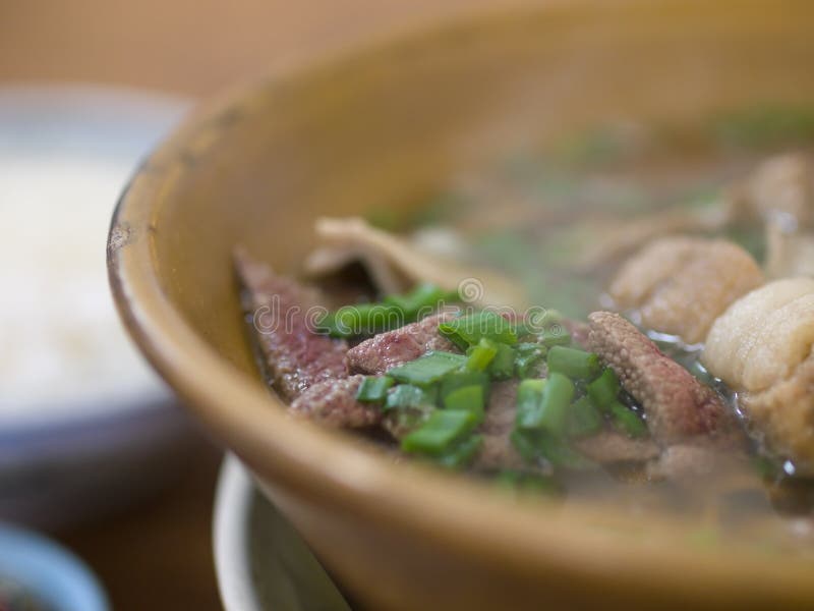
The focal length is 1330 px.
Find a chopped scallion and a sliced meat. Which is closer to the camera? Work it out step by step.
Chopped scallion: at (440, 432), depth ≈ 19.6 cm
Sliced meat: at (403, 264), depth ≈ 26.1 cm
Compare the depths: 19.6 < 26.1
Answer: chopped scallion
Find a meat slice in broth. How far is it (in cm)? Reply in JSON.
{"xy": [300, 349], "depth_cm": 22.9}
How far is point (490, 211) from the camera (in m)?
0.300
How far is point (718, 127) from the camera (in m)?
0.315
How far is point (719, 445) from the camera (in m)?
0.204
